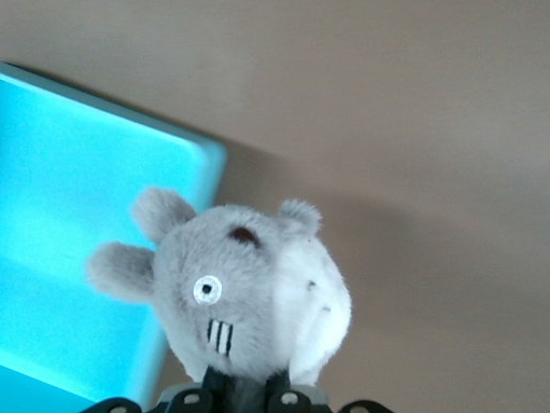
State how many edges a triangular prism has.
Nine edges
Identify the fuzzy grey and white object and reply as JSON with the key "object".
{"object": "plush toy"}
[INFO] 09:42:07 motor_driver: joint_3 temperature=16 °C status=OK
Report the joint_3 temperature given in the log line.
The joint_3 temperature is 16 °C.
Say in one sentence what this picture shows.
The picture shows a grey and white plush toy at a black gripper, with a blue container beside it on a plain brownish surface.
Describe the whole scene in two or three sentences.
A grey and white plush toy with rounded ears and a white eye is at the bottom of the view, by the black fingers of a gripper. Behind it on the left is a bright blue container. The rest of the background is a plain brownish surface with soft shadows.
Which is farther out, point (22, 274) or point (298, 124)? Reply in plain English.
I think point (22, 274).
